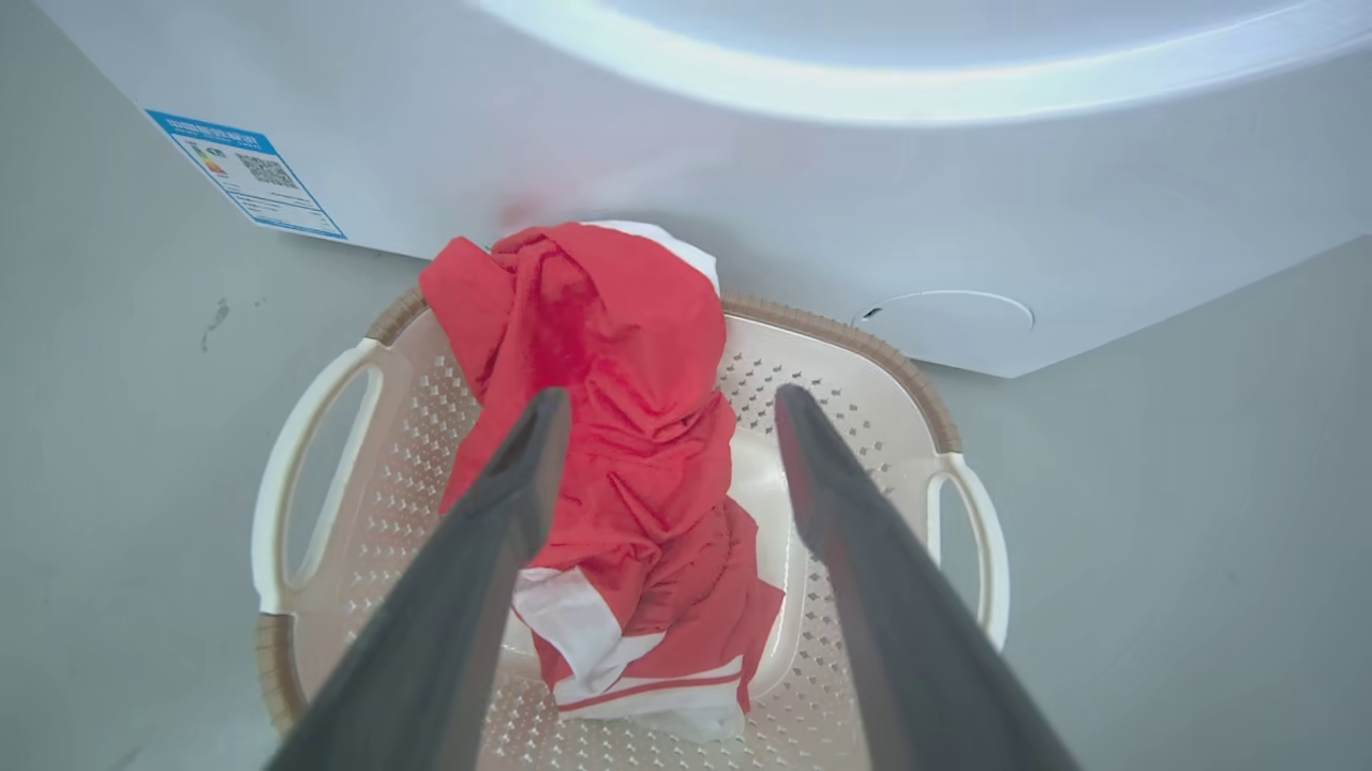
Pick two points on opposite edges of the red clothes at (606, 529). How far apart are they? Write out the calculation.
Physical size ≈ 26.9 cm
Edges: (543, 226), (647, 720)
Size in the image = sqrt((647 - 543)^2 + (720 - 226)^2) = 505 px
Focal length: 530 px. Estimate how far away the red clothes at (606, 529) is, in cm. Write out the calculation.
Distance = focal length * physical size / size in the image = 530 * 26.9 / 505 = 28.2 cm
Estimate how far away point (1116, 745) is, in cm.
37.9
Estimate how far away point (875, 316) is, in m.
0.368
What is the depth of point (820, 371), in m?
0.310
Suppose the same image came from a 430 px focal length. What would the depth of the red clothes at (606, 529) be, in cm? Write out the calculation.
Distance = focal length * physical size / size in the image = 430 * 26.9 / 505 = 22.9 cm
